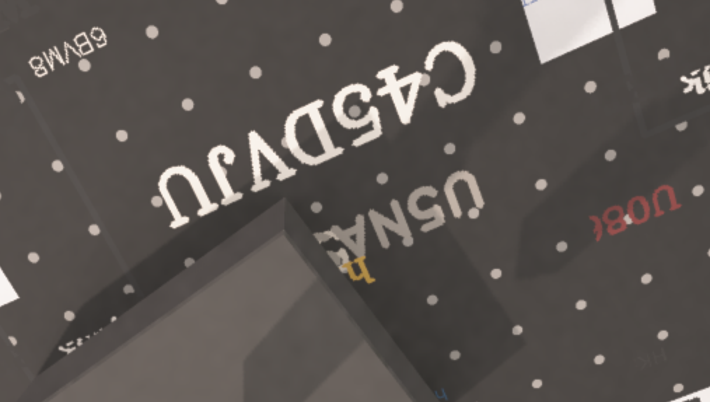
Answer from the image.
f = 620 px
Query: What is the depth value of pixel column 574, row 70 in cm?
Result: 18.7
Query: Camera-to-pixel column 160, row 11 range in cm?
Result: 17.1
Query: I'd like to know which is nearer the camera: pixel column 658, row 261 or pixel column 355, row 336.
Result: pixel column 355, row 336
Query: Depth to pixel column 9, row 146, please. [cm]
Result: 17.4
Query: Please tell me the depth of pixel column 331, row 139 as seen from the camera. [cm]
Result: 18.4
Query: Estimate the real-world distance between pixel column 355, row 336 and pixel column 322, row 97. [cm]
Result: 6.9
